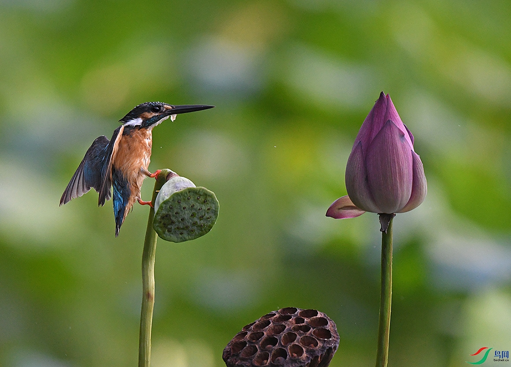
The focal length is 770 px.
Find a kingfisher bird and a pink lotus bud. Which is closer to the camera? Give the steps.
Kingfisher bird: at (122, 159), depth ≈ 71.9 cm
Pink lotus bud: at (383, 166), depth ≈ 63.5 cm
Depths: 63.5 < 71.9
Closer: pink lotus bud
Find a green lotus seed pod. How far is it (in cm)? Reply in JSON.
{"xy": [184, 210], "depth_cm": 62.4}
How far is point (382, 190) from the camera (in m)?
0.635
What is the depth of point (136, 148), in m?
0.722
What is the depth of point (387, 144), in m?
0.638
